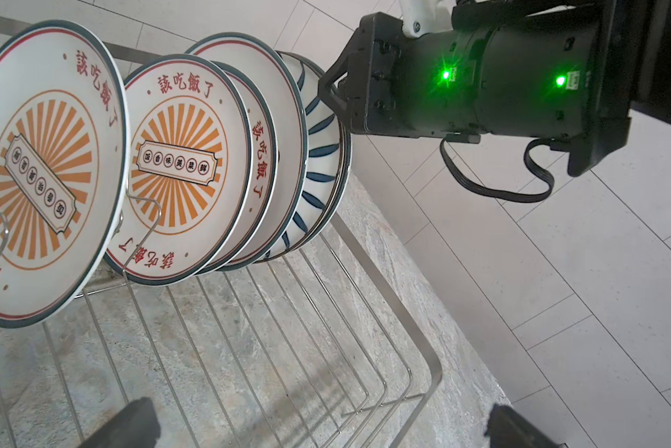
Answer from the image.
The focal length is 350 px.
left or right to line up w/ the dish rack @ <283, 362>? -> left
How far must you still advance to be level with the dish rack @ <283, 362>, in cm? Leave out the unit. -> 20.4
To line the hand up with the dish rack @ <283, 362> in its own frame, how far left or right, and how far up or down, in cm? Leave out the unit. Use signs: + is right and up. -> -3.5, -20.4
